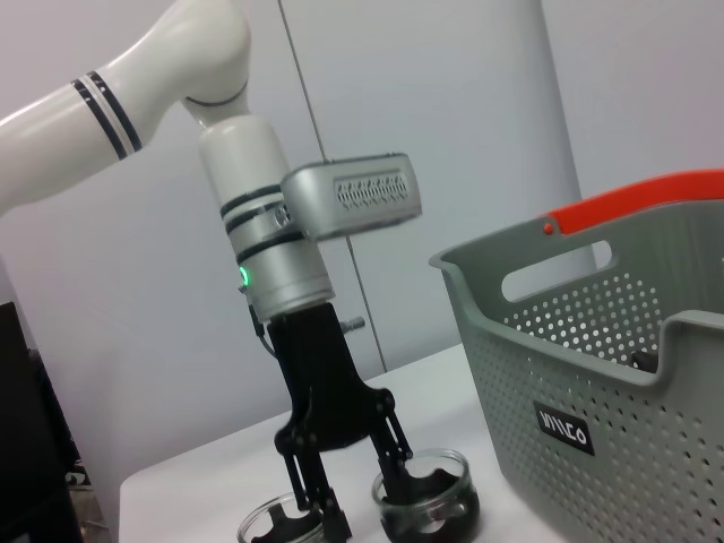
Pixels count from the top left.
Depth of point (x=356, y=415) from the viewer? Round it.
=> 0.48 m
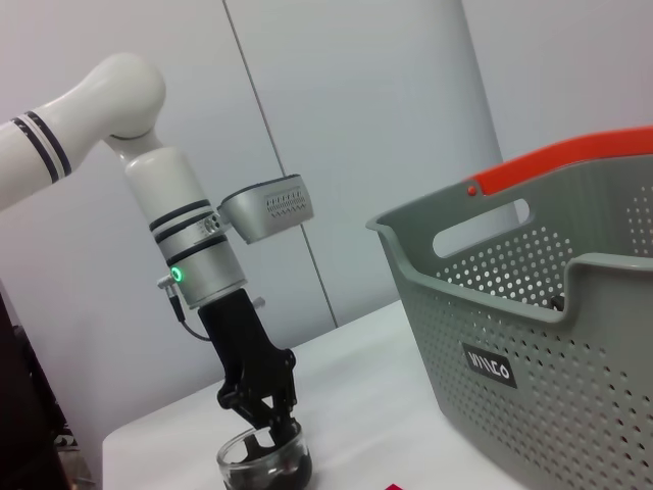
Depth of the teacup at (x=263, y=464) from the viewer? Round it.
=> 0.50 m
